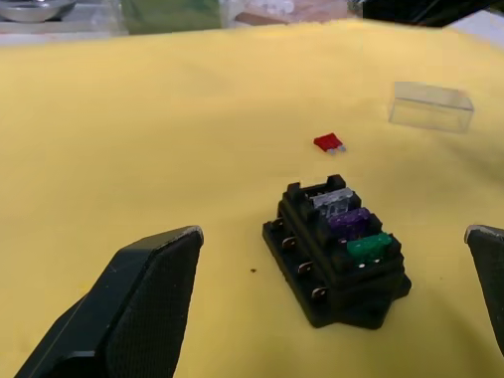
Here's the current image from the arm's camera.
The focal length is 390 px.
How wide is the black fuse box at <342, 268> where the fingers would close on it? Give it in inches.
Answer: 1.9in
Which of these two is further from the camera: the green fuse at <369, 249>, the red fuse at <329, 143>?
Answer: the red fuse
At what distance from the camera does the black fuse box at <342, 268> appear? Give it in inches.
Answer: 6.3in
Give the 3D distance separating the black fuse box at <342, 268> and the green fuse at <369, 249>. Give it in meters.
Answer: 0.014m
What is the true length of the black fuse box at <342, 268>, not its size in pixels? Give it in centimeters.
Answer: 7.5cm
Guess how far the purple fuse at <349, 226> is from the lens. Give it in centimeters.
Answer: 17.5cm
